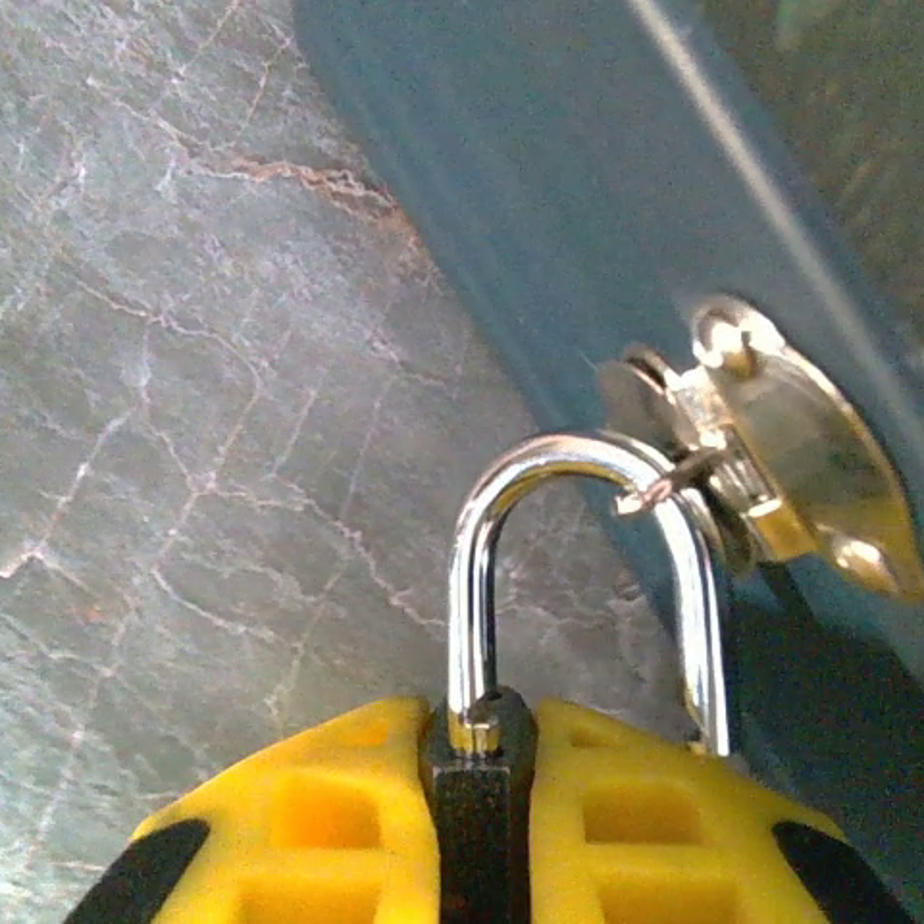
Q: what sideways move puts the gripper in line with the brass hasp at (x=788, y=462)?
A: right: 0.021 meters
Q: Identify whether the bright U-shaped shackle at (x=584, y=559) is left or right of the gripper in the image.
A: right
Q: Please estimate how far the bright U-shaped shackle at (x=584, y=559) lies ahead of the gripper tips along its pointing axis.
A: ~0.023 meters
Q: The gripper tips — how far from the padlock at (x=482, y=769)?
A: ~0.025 meters
